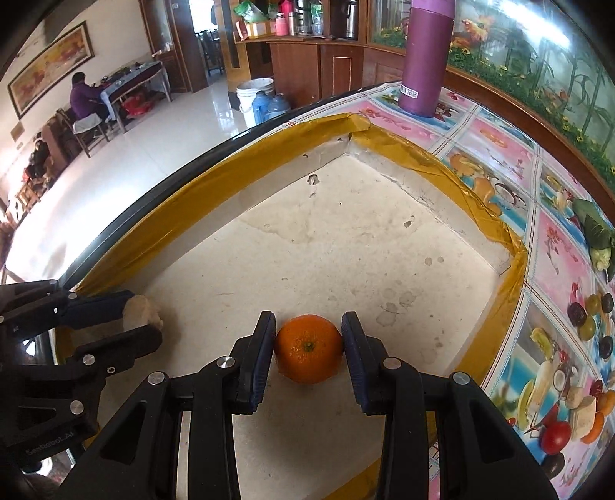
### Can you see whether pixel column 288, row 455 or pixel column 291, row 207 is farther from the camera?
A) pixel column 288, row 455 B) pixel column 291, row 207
B

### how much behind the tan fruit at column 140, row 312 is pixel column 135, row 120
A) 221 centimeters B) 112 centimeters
A

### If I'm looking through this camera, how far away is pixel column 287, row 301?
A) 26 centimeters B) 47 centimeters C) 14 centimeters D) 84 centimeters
C

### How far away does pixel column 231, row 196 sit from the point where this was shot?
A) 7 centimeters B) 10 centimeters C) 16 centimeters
C

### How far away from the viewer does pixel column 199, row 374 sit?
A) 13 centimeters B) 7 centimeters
B

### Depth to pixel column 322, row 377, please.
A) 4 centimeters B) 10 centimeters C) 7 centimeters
B

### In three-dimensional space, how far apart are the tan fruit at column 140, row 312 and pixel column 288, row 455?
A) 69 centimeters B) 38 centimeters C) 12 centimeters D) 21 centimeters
C

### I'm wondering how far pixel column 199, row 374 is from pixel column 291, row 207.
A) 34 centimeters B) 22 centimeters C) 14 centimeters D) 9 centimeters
C

